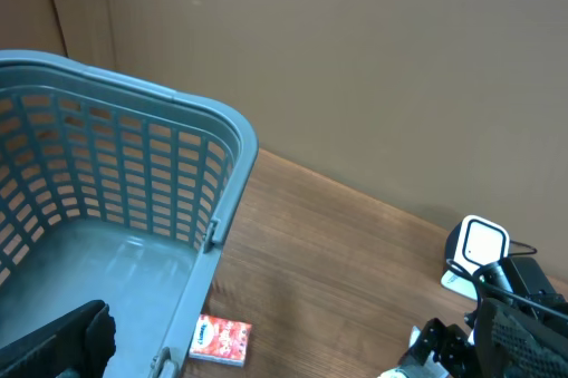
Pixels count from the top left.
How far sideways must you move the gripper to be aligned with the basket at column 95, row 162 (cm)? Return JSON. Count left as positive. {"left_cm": 25.2}
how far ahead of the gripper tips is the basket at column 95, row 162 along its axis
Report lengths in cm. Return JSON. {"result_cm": 35.1}
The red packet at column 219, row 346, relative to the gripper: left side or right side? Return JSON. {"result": "left"}
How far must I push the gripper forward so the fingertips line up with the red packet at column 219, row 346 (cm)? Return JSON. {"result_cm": 26.2}
